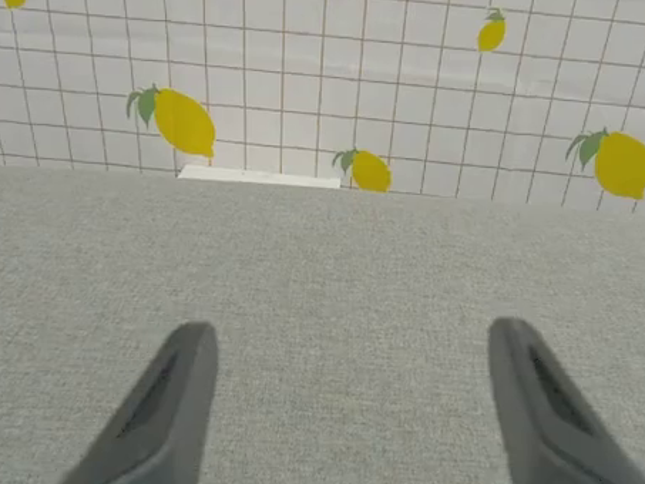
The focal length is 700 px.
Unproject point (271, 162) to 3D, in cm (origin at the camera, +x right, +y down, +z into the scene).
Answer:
(-7.3, -10.9, 97.2)

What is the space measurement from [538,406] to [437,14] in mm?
825

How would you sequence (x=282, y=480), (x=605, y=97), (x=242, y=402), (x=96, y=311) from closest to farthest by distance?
(x=282, y=480)
(x=242, y=402)
(x=96, y=311)
(x=605, y=97)

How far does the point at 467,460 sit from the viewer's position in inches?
9.49

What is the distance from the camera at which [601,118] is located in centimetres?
90.4

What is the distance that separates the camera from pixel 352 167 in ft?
3.164

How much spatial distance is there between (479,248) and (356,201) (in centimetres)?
8.9

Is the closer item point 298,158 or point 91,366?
point 91,366

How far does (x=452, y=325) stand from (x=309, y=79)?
0.654m

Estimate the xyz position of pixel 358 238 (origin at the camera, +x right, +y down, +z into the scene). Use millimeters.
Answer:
(18, -2, 385)

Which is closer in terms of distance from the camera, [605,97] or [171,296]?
[171,296]

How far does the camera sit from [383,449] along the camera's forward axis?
0.244 meters

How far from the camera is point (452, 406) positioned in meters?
0.264

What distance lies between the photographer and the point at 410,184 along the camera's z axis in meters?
0.967

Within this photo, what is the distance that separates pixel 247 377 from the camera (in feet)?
0.896

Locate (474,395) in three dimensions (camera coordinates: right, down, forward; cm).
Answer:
(5.9, 6.0, 27.1)

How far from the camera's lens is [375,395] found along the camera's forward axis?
26.8cm

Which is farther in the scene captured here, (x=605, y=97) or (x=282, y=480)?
(x=605, y=97)

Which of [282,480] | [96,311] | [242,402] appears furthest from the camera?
[96,311]

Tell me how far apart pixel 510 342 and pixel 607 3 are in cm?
83.9

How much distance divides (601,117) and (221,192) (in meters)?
0.641

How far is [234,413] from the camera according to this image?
256 millimetres

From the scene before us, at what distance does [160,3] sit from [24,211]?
0.556 m
